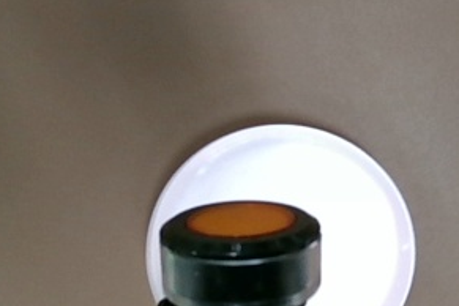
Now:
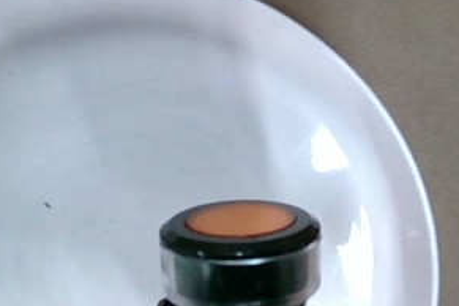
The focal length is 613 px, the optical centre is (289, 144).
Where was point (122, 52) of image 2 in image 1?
[266, 156]
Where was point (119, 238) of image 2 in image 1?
hidden
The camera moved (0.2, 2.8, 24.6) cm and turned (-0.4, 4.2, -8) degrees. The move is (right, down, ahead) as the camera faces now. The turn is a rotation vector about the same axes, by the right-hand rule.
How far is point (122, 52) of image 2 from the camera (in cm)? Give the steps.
Match in image 1: (266, 156)
Lens distortion: small
Corrected for the turn = (266, 156) rotated by (0.4, -4.2, 8) degrees = (220, 145)
Parallax in x = 220 - 122 = 98 px
Pixels from centre = 220 - 289 = -69 px
Depth = (focal length * move right - pixels from centre * move ahead) / parallax = (613 * 0.2 - (-69) * 24.6) / 98 = (122.6 - (-1697.4)) / 98 = 1820 / 98 = 18.6 cm
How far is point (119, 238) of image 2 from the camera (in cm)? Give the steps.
Match in image 1: hidden, so can't triangulate
Depth by eye: about 18.9 cm
